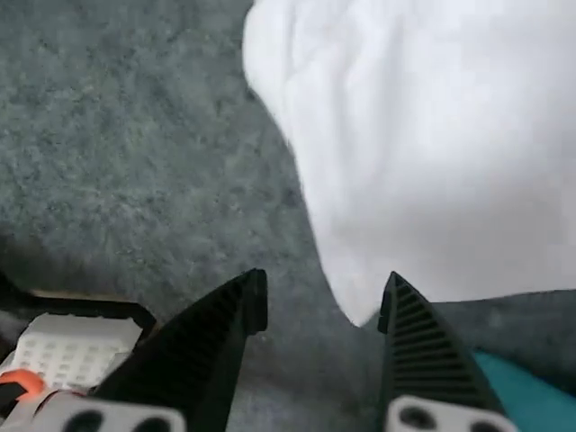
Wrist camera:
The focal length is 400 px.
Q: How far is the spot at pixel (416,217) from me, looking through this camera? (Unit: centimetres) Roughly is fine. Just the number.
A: 17
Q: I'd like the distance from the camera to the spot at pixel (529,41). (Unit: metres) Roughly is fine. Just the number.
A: 0.13
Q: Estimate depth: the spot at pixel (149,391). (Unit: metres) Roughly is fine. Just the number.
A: 0.08
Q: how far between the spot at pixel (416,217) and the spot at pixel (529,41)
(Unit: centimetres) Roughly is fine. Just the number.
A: 7
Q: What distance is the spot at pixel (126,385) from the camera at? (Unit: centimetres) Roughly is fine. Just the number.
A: 8
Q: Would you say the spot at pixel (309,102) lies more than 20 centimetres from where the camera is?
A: No.
